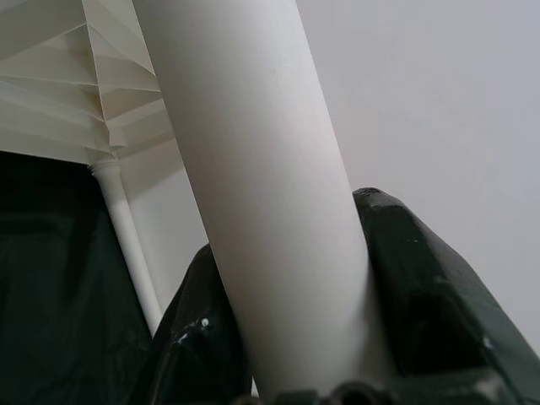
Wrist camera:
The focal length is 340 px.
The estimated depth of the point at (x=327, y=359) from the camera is 6 cm.
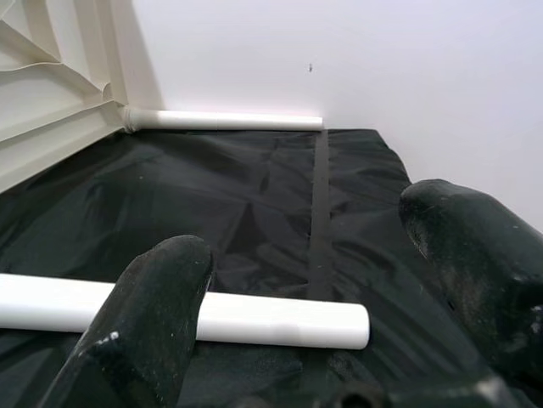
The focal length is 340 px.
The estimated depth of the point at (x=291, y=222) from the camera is 33 cm.
